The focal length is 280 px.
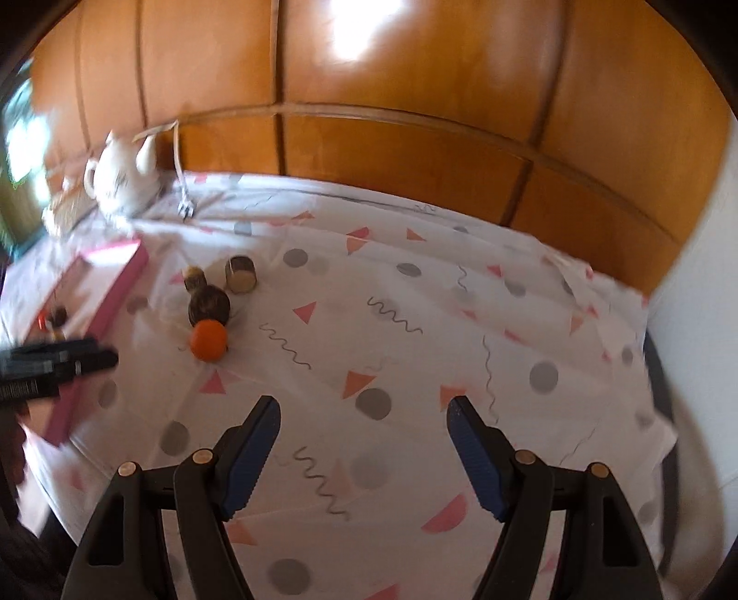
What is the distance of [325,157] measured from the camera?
1.309ft

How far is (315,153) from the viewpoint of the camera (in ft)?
1.30

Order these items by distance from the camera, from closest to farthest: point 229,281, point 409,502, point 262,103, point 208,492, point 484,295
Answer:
point 208,492
point 409,502
point 229,281
point 484,295
point 262,103

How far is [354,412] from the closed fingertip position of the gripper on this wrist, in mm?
105

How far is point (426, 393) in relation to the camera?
24.0cm

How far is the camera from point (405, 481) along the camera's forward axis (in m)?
0.19

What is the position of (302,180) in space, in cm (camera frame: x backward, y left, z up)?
(-42.2, 10.1, 23.5)

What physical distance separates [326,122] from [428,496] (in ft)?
1.57

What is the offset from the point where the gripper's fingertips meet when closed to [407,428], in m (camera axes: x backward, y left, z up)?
(-0.089, -0.036, -0.050)

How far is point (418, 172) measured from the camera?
0.38m

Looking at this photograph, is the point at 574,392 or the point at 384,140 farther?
the point at 384,140

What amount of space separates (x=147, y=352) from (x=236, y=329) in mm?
106

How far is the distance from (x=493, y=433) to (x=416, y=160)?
0.40 metres

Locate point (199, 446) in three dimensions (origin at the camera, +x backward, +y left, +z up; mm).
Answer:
(-189, 135, -103)

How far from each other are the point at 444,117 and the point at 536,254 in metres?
0.25

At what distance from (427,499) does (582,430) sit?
15.7cm

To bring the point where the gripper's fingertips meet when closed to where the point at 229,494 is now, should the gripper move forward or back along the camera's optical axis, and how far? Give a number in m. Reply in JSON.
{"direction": "back", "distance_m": 0.068}

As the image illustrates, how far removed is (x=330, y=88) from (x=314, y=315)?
0.33m

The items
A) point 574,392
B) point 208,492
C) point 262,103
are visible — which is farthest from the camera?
point 262,103

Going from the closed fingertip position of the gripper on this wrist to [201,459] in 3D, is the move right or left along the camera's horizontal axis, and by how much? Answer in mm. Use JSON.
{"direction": "left", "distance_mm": 50}

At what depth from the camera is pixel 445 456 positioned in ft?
0.66

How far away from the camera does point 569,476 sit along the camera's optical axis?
0.200 ft

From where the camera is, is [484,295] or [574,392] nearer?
[574,392]

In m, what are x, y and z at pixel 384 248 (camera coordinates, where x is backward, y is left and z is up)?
(-0.332, -0.026, 0.088)

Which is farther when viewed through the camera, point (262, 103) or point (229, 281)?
point (262, 103)

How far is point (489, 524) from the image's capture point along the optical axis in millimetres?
163

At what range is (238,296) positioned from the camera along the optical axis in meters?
0.30
